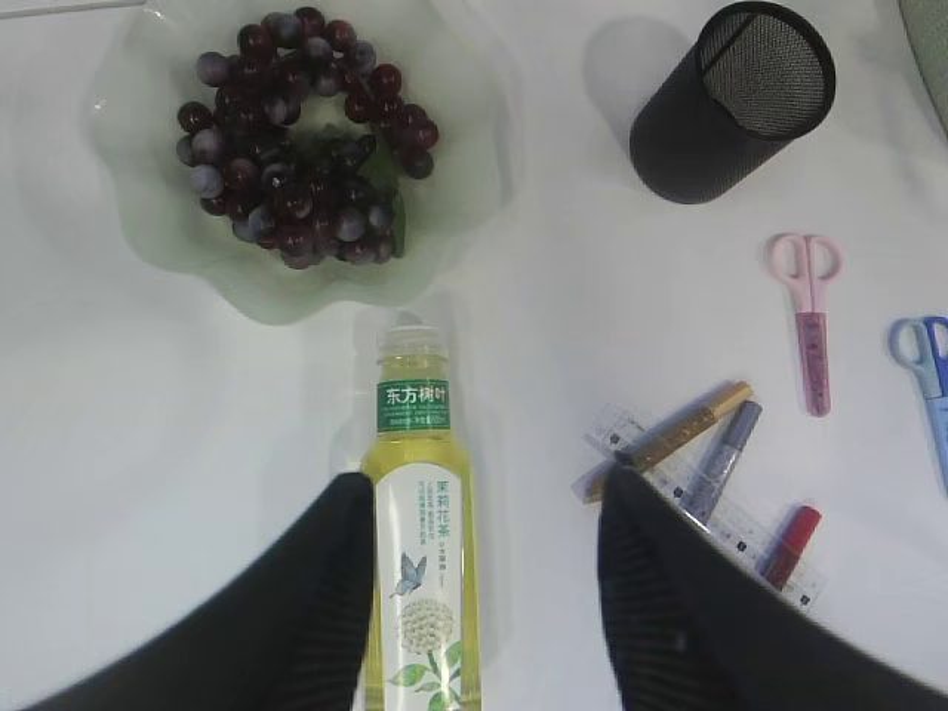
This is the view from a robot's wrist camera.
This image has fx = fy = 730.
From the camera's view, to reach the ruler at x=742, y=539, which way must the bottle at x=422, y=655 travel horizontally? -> Right
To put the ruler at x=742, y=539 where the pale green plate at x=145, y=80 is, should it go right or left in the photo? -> Left
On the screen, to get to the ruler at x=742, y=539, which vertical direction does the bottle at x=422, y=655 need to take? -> Up
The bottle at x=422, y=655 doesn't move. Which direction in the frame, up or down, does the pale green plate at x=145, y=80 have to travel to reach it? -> Down
